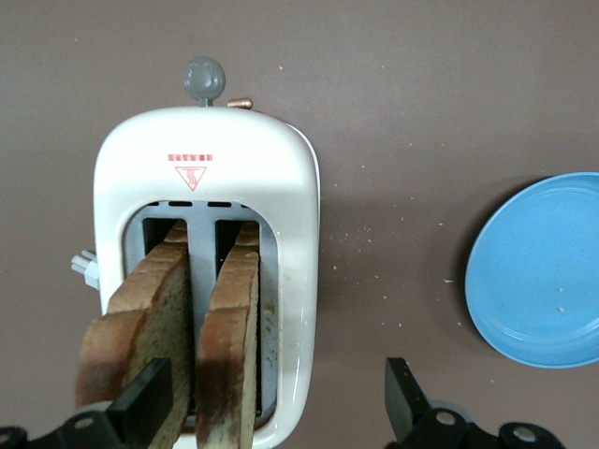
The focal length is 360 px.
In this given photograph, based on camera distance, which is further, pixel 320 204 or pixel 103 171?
pixel 320 204

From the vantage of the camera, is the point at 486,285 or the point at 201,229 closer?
the point at 201,229

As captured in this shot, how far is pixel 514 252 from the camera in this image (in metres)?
0.361

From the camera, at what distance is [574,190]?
1.122 ft

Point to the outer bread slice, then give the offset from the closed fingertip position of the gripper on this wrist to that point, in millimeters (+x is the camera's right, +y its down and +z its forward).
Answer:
[141, 317], offset (-60, -23, -6)

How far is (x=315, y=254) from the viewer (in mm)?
217

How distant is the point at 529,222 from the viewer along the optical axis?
35.4 cm

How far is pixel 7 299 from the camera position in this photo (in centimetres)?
38.9

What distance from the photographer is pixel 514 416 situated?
408mm

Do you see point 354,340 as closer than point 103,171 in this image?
No

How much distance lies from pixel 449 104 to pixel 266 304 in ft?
0.844

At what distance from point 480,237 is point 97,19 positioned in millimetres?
405

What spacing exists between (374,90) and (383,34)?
4.9cm

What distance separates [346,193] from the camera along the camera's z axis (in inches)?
14.05

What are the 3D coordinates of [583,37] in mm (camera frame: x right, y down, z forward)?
(250, -170, 322)

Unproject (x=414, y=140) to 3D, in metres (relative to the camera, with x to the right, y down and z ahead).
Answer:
(0.106, -0.084, 0.345)

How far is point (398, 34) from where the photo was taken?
0.325 metres

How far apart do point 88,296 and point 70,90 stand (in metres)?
0.210
